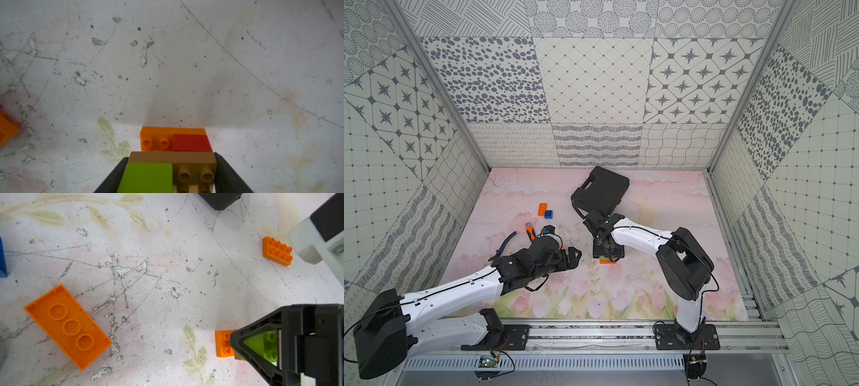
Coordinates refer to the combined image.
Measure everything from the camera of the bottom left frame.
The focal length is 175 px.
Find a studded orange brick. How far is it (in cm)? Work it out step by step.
Pixel: (278, 250)
Endpoints: (272, 260), (281, 242)
Size in pixels = sqrt((281 - 272)^2 + (260 - 242)^2) = 20 px
Physical size ≈ 3.3 cm
Distance = focal length * physical size / size in pixels = 175 * 3.3 / 20 = 28.9 cm
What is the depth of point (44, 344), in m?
0.147
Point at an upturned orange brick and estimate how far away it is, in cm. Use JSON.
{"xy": [68, 326], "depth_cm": 14.5}
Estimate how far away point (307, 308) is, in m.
0.121
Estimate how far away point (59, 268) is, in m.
0.159
